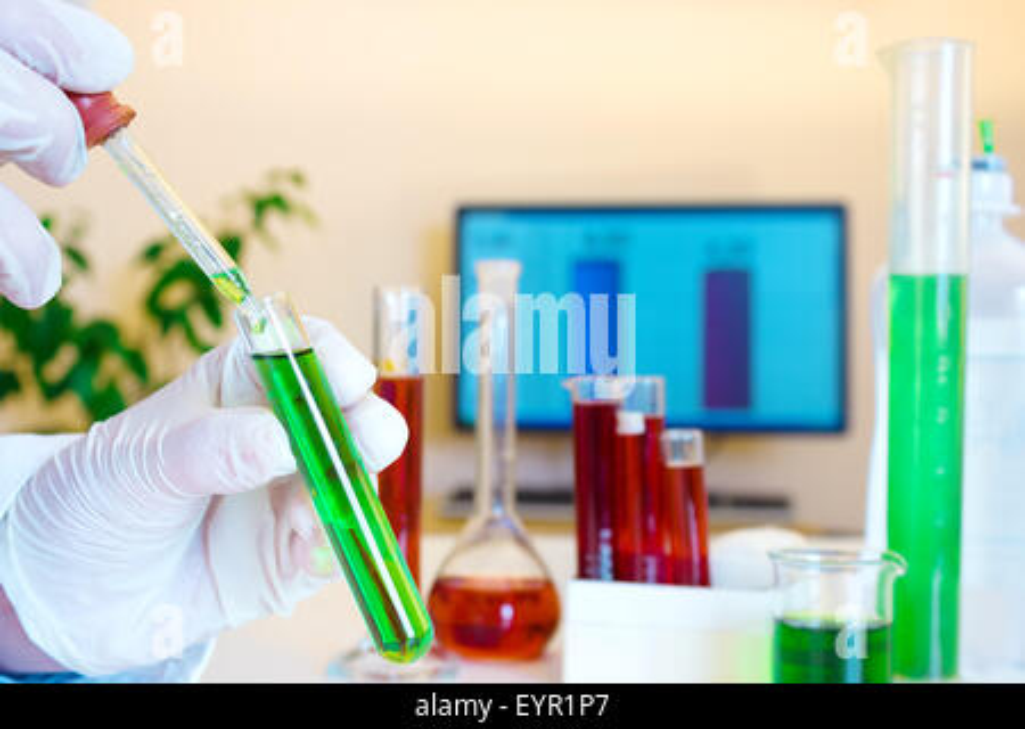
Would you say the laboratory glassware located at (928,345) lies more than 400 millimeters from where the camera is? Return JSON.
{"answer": true}

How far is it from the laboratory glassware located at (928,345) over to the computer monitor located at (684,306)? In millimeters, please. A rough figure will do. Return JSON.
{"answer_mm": 1725}

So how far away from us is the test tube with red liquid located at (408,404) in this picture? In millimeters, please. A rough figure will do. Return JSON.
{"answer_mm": 836}

